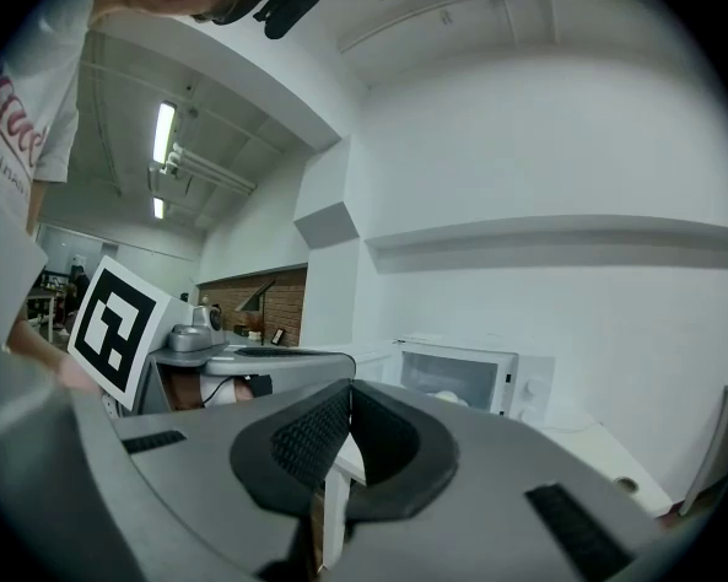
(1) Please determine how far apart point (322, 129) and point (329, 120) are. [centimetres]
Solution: 6.8 centimeters
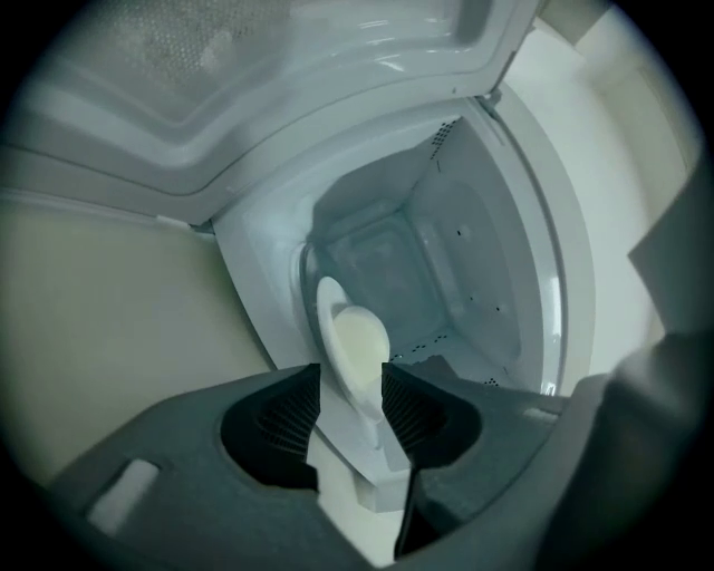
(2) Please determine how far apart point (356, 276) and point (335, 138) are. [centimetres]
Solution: 28.6 centimeters
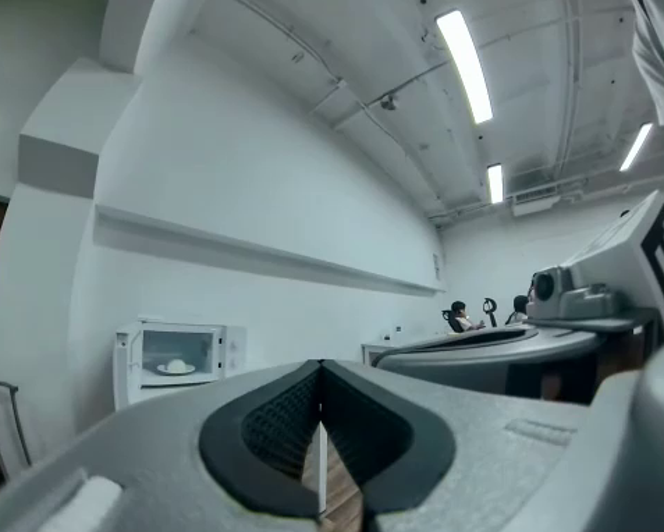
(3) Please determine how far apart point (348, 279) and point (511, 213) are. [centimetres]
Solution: 444.3 centimeters
